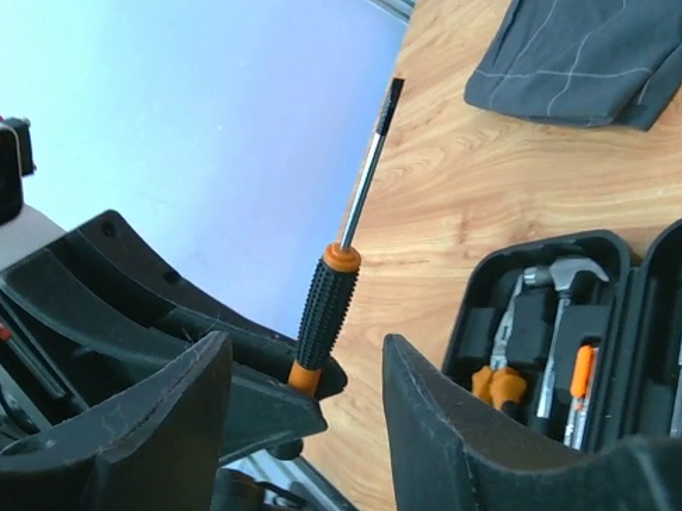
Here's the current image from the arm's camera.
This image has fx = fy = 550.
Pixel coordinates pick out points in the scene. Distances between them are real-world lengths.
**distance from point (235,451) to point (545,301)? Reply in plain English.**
That's roughly 24.2 cm.

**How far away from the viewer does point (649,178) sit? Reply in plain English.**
Somewhere near 35.6 cm.

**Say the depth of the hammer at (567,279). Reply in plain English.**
The camera is 35.1 cm from the hammer at (567,279).

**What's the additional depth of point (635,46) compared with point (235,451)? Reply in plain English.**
Depth difference is 18.3 cm.

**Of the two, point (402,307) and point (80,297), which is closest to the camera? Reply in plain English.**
Point (80,297), by the look of it.

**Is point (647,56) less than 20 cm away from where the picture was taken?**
No

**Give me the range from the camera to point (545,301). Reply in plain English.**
Roughly 36.0 cm.

